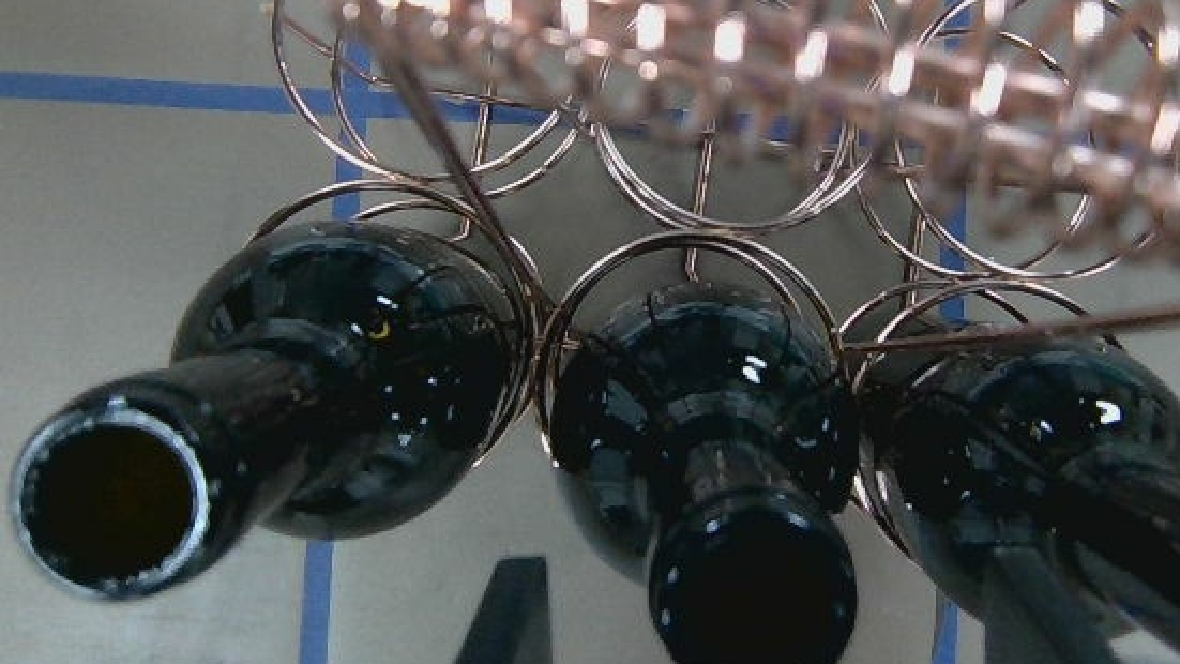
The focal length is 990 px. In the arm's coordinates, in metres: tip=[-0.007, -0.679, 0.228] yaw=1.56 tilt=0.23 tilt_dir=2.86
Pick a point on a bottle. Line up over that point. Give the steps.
Bottle: pixel (701, 414)
Spot straight below the gripper: (765, 597)
Gap right in the picture: about -0.006 m
Gap up in the picture: about 0.027 m
Picture right, in the arm's axes = (cos(yaw), sin(yaw)) = (cos(1.56), sin(1.56)) = (0.011, 1.000)
Picture up, in the arm's axes = (-sin(yaw), cos(yaw)) = (-1.000, 0.011)
Move = gap right * picture right + gap up * picture up = -0.006 * (0.011, 1.000) + 0.027 * (-1.000, 0.011) = (-0.027, -0.006) m
New position = tip + move = (-0.007, -0.679) + (-0.027, -0.006) = (-0.034, -0.685) m
Length of the move = sqrt((-0.027)^2 + (-0.006)^2) = 0.028 m
Already lined up (within 0.02 m)? 0.028 >= 0.02, so no
